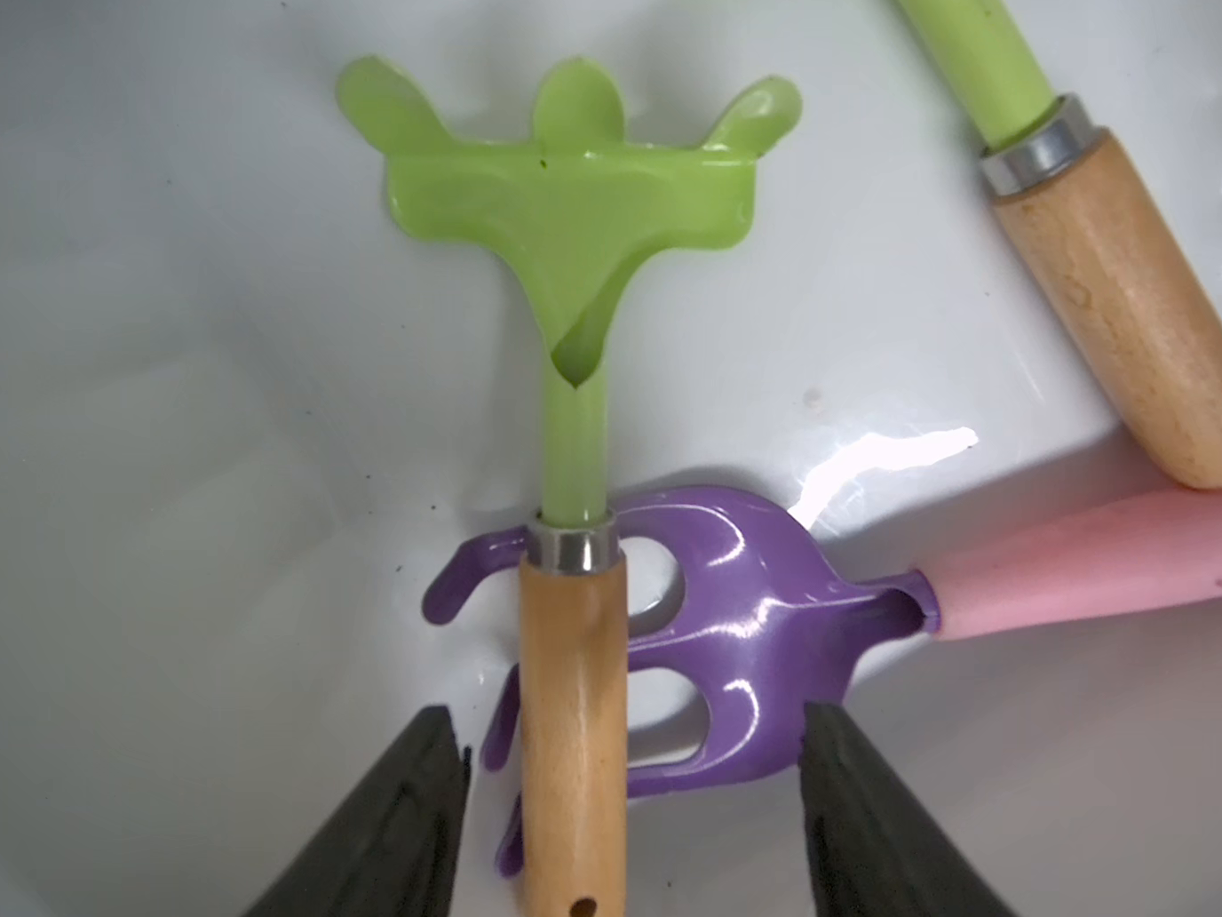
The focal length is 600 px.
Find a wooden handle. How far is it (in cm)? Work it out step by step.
Pixel: (575, 697)
Opposite edges: (519, 743), (627, 744)
Size in pixels = sqrt((627 - 519)**2 + (744 - 743)**2) = 108 px
Physical size ~ 2.2 cm
Depth = focal length * physical size / size in pixels = 600 * 2.2 / 108 = 12.2 cm
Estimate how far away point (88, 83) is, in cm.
10.9
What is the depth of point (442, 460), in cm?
13.2
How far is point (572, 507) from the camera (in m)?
0.118
